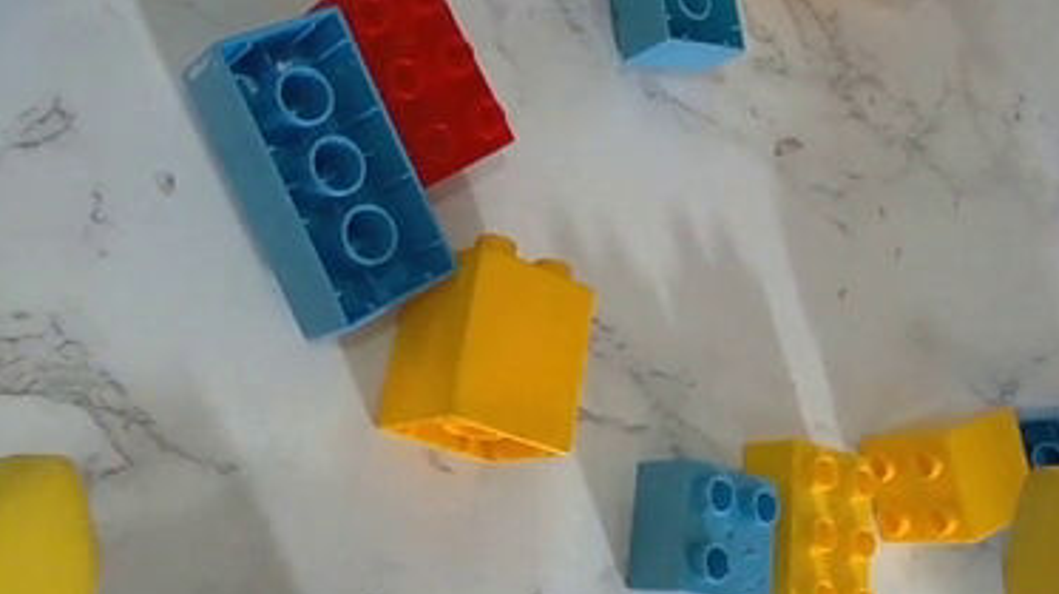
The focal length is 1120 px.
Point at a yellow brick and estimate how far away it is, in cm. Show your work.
Position in the image: (949, 478)
Opposite edges: (937, 428), (962, 542)
Apparent size = √((962 - 937)² + (542 - 428)²) = 117 px
Actual size ≈ 3.2 cm
Distance from the camera = focal length × actual size / apparent size = 1120 × 3.2 / 117 = 30.6 cm
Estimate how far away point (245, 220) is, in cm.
24.2
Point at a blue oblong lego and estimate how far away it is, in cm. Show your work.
Position in the image: (319, 171)
Opposite edges: (253, 32), (383, 311)
Apparent size = √((383 - 253)² + (311 - 32)²) = 308 px
Actual size ≈ 6.5 cm
Distance from the camera = focal length × actual size / apparent size = 1120 × 6.5 / 308 = 23.6 cm
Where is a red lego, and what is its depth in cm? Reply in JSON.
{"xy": [418, 58], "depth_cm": 25.3}
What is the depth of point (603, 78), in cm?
31.7
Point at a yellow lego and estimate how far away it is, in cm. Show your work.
Position in the image: (489, 356)
Opposite edges: (398, 327), (583, 370)
Apparent size = √((583 - 398)² + (370 - 327)²) = 190 px
Actual size ≈ 4.3 cm
Distance from the camera = focal length × actual size / apparent size = 1120 × 4.3 / 190 = 25.3 cm
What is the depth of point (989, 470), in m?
0.326
